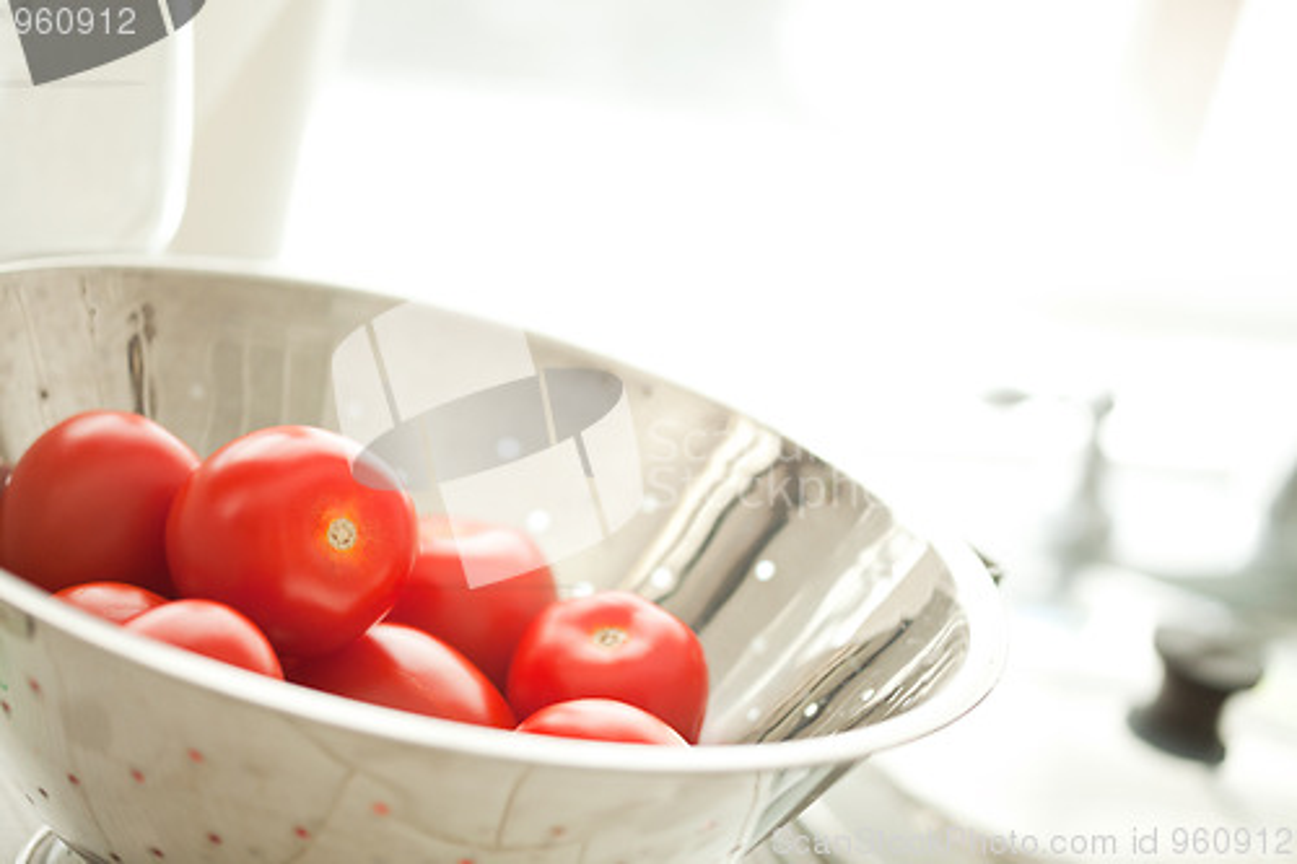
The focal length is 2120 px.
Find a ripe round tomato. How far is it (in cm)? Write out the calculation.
Position in the image: (294, 535)
Endpoints: (175, 502), (408, 569)
Size in the image = sqrt((408 - 175)**2 + (569 - 502)**2) = 242 px
Actual size ~ 6.2 cm
Depth = focal length * actual size / size in the image = 2120 * 6.2 / 242 = 54.3 cm
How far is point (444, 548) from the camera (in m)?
0.604
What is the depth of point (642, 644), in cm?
57.0
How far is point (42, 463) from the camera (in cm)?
55.7
